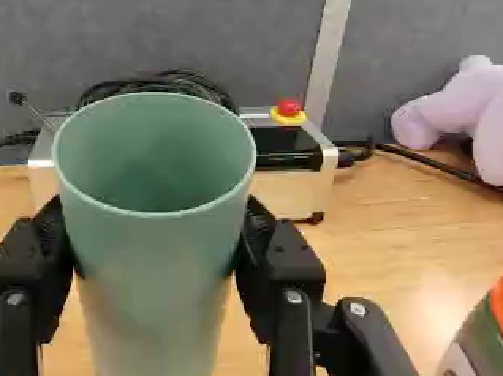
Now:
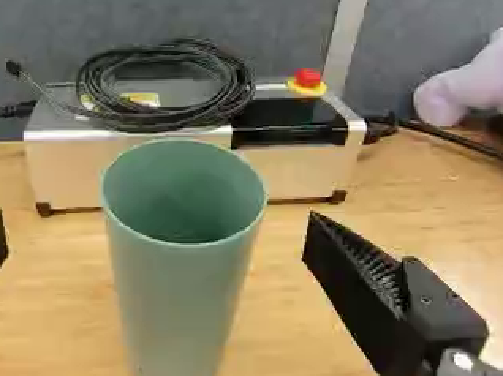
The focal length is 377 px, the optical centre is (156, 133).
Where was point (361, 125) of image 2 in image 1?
[334, 152]
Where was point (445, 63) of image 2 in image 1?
[419, 91]
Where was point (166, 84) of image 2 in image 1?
hidden
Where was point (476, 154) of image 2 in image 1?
[448, 175]
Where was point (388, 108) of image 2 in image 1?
[367, 132]
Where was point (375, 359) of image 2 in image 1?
moved
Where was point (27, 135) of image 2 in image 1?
[31, 162]
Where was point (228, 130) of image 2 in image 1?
hidden
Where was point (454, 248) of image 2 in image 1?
[422, 266]
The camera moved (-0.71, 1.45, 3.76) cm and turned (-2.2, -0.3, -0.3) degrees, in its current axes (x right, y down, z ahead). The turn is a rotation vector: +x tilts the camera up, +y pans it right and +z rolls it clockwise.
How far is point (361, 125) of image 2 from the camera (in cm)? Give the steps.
Same point in image 1: (334, 152)
Lens distortion: small
Corrected for the turn = (334, 152) rotated by (2.2, 0.3, 0.3) degrees = (336, 138)
Shift in x = 336 − 361 = -25 px
Pixels from centre = 336 − 156 = 180 px
Depth = (focal length × move right − pixels from centre × move ahead) / shift = (377 × (-0.71) − 180 × 3.76) / (-25) = (-267.67 − 676.8) / (-25) = -944.47 / (-25) = 37.8 cm
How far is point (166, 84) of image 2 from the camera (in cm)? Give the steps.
Same point in image 1: hidden, so can't triangulate
Depth by eye ≈ 45.3 cm
